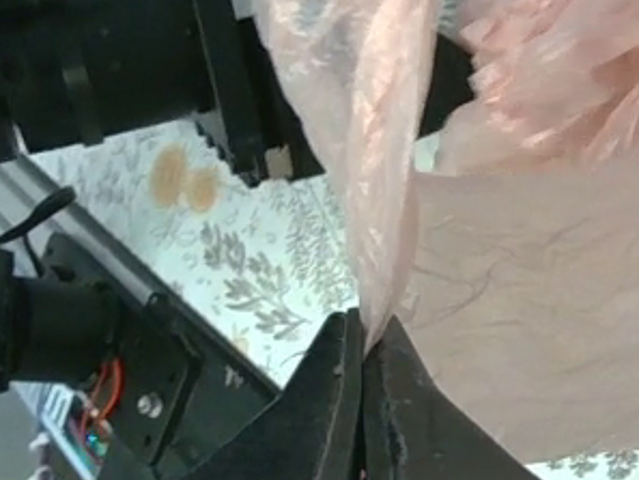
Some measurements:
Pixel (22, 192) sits 726 mm from the camera.
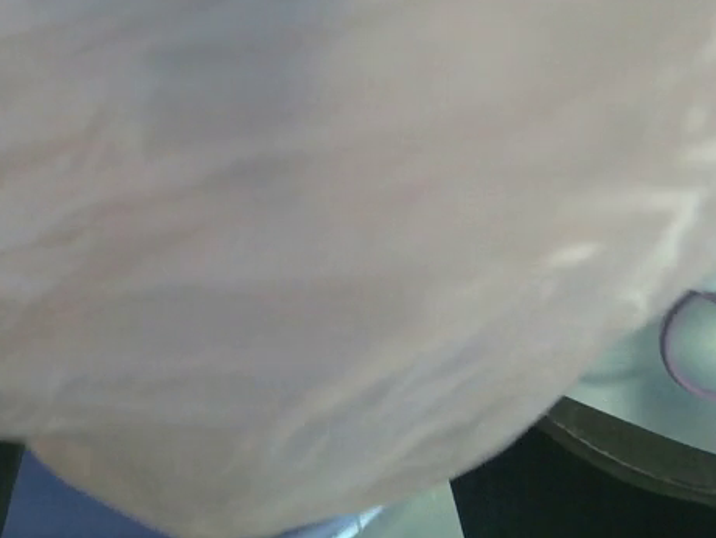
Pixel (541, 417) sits 105 mm from the camera.
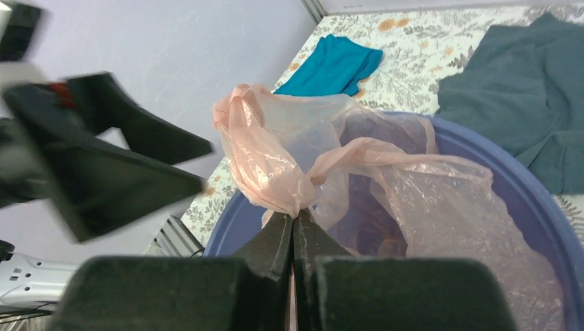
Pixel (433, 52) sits 578 mm from the camera.
